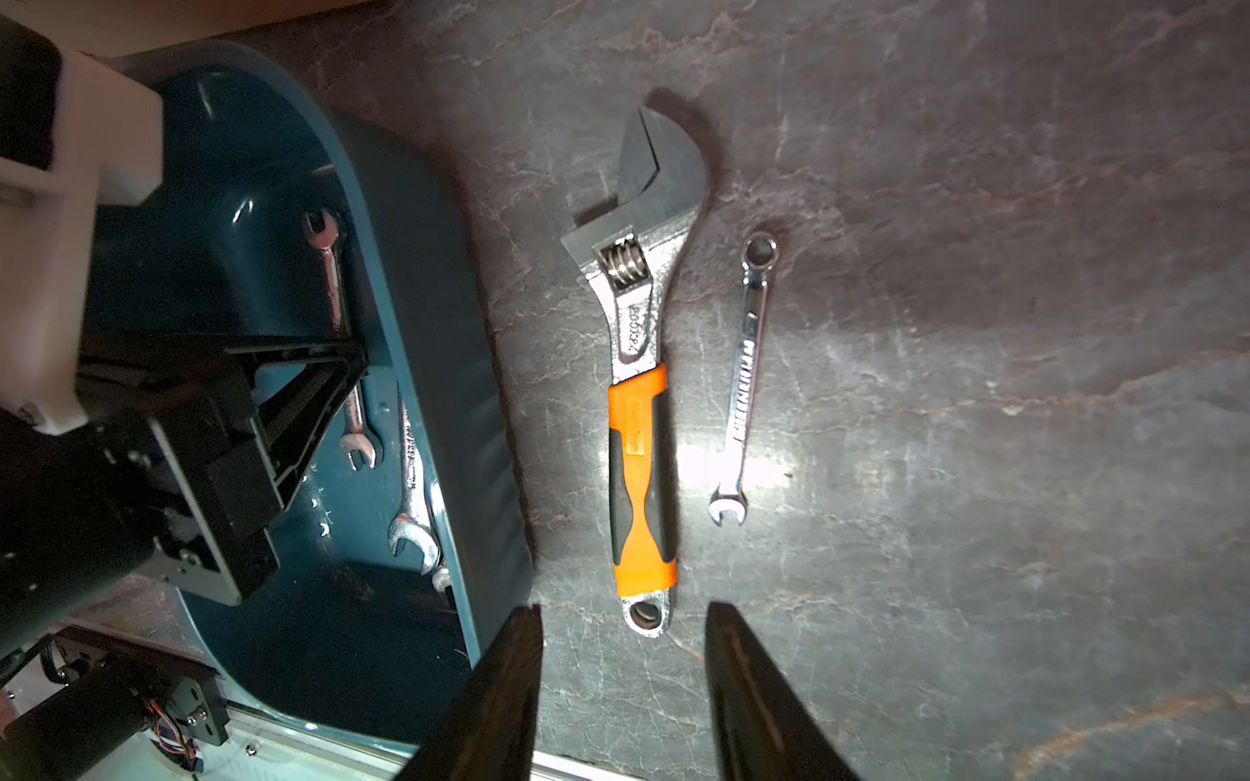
The distance between the lens and the small combination wrench @ (410, 527) is 23.7 cm.
A grasp on the orange handle @ (640, 453) requires a jaw opening of about 2.6 cm.
From one end to the other, the orange handle @ (640, 453) is roughly 9.2 cm.
The estimated distance from the adjustable wrench @ (627, 248) to the orange handle @ (640, 453) is 7.4 cm.
